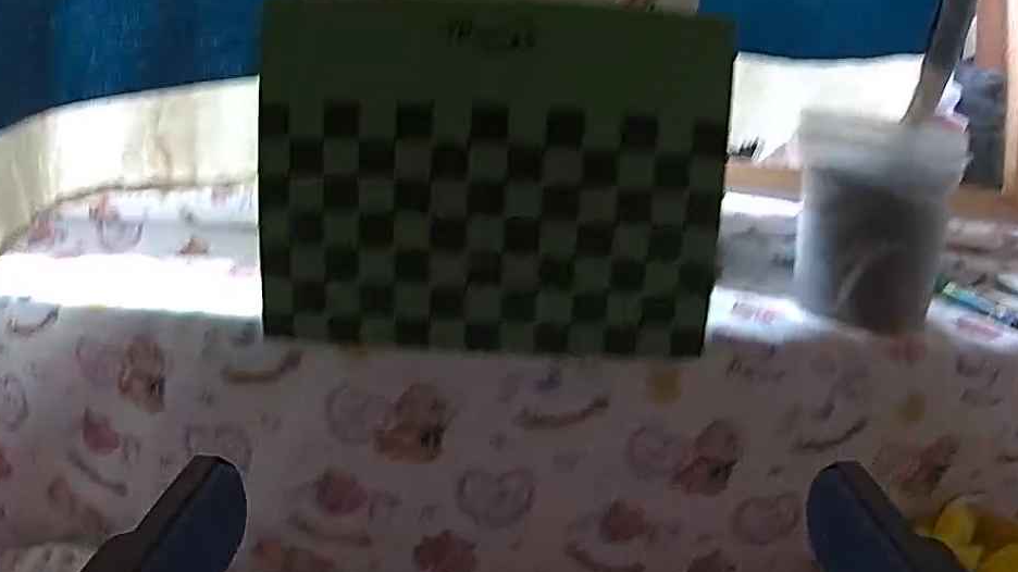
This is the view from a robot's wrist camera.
- Determine the vector, in millimetres, from the camera's origin to the plastic cup, with components along x right, y down, z forward.
= (168, -40, 280)
